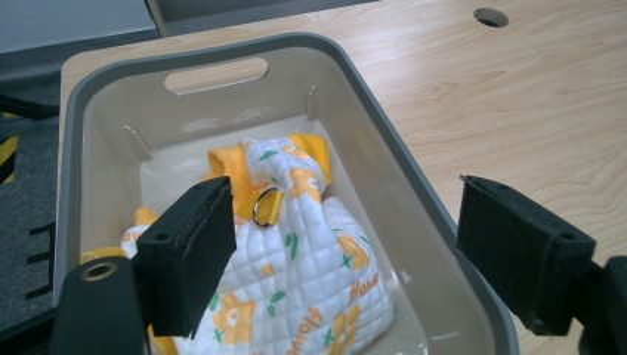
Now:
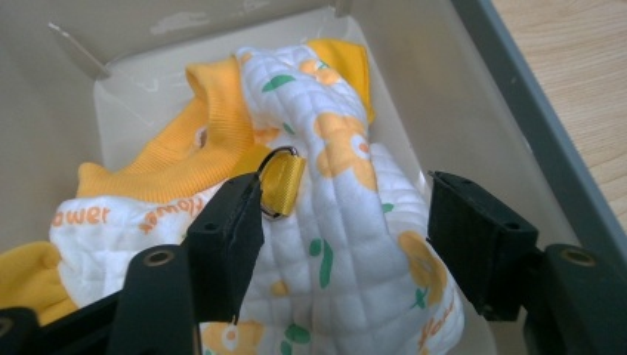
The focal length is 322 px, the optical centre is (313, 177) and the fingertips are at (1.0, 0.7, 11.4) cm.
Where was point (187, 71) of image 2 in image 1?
[209, 153]
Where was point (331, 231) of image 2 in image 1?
[296, 225]
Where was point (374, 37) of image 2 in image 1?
[332, 133]
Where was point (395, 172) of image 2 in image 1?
[344, 213]
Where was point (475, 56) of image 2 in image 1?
[381, 140]
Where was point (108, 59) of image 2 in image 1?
[153, 148]
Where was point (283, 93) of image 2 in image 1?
[271, 160]
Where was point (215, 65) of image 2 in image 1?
[228, 149]
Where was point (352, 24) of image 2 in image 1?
[318, 125]
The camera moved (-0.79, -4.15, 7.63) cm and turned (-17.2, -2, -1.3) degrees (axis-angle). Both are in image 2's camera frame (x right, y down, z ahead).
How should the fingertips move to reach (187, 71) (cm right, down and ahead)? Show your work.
Match in image 1: (209, 153)
Lens distortion: small
Without the rotation = (209, 153) rotated by (17.2, 2, 1.3) degrees = (216, 49)
Disparity in x = 216 - 187 = 29 px
Pixels from centre = 216 - 313 = -97 px
Depth = (focal length × move right - pixels from centre × move ahead) / disparity = (322 × (-0.79) - (-97) × 7.63) / 29 = (-254.38 - (-740.11)) / 29 = 485.73 / 29 = 16.7 cm
Right of the camera = (x - centre x) × depth / focal length = (187 - 313) × 16.7 / 322 = -6.5 cm
Down from the camera = (y - centre y) × depth / focal length = (71 - 177) × 16.7 / 322 = -5.5 cm
Offset = (right, down, depth) - fingertips = (-6.5, -5.5, 16.7) - (1.0, 0.7, 11.4) = (-7.5, -6.2, 5.3) cm
Between the fingers? no
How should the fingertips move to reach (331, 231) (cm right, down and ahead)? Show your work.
Match in image 1: (296, 225)
Lens distortion: small
Without the rotation = (296, 225) rotated by (17.2, 2, 1.3) degrees = (307, 127)
Disparity in y = 127 - 231 = -104 px
Pixels from centre = 127 - 177 = -50 px
Depth = (focal length × move down - pixels from centre × move ahead) / disparity = (322 × (-4.15) - (-50) × 7.63) / (-104) = (-1336.3 - (-381.5)) / (-104) = -954.8 / (-104) = 9.2 cm
Right of the camera = (x - centre x) × depth / focal length = (331 - 313) × 9.2 / 322 = 0.5 cm
Down from the camera = (y - centre y) × depth / focal length = (231 - 177) × 9.2 / 322 = 1.5 cm
Offset = (right, down, depth) - fingertips = (0.5, 1.5, 9.2) - (1.0, 0.7, 11.4) = (-0.5, 0.8, -2.2) cm
Between the fingers? yes
